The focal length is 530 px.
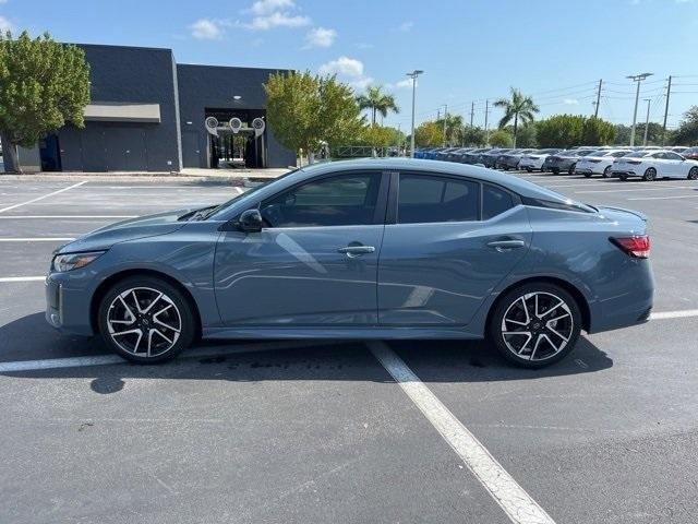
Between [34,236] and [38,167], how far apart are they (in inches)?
865

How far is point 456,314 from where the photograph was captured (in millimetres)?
4027

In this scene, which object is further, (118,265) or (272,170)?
(272,170)

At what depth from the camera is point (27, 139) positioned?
24312mm

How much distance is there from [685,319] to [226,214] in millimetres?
4620

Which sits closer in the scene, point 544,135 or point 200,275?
point 200,275

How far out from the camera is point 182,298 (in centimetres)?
398

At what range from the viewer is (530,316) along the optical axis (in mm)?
4078

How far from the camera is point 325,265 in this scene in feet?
12.8

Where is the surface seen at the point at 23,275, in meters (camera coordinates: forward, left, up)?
(6.73, 4.13, -0.17)

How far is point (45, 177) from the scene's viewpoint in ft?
80.9

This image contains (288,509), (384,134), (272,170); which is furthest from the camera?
(384,134)

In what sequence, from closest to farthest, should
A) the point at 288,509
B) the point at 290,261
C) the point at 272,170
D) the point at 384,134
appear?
the point at 288,509, the point at 290,261, the point at 272,170, the point at 384,134

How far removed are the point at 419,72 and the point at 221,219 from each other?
3818 cm

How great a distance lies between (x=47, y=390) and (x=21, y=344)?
106 centimetres

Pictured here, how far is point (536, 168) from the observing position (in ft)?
111

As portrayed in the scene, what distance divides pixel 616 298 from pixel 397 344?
1775 mm

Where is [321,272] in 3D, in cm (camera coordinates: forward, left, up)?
(389, 20, -8)

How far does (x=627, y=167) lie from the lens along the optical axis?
2580 cm

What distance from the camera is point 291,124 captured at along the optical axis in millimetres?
25109

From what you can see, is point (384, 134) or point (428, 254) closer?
point (428, 254)

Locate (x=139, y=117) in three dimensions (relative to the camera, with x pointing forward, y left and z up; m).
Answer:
(28.19, 11.14, 7.67)

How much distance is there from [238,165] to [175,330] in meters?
35.8
